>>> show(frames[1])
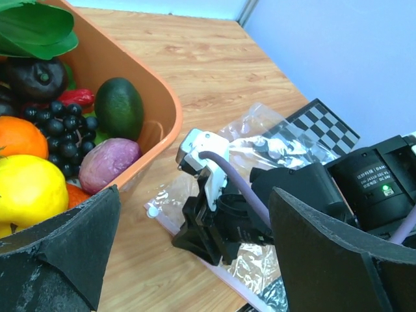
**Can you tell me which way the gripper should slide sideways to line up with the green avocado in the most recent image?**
left

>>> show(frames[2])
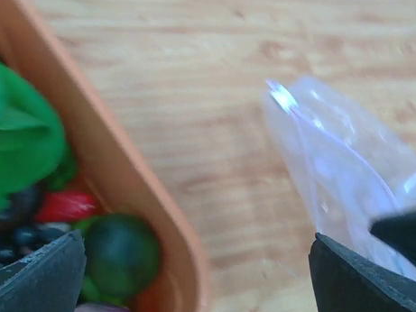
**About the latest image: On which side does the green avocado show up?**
left

